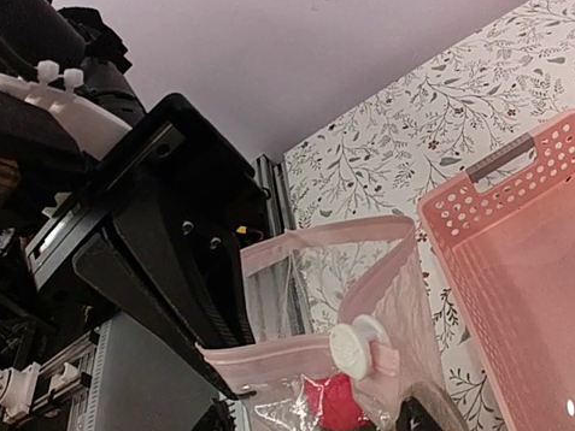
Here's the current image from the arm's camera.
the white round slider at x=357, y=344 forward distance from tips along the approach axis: 0.016 m
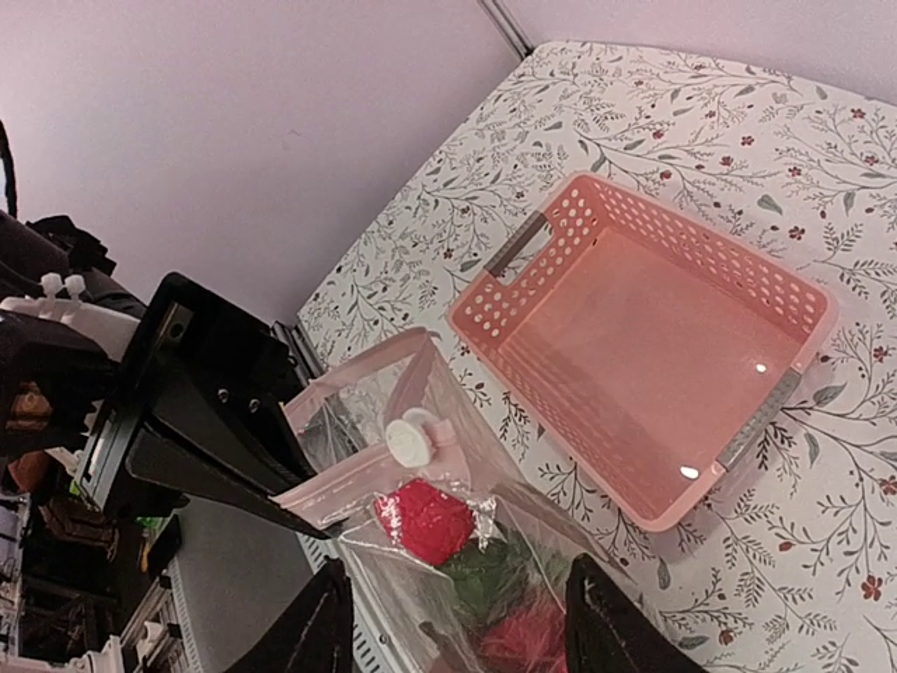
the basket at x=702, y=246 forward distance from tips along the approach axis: 0.299 m
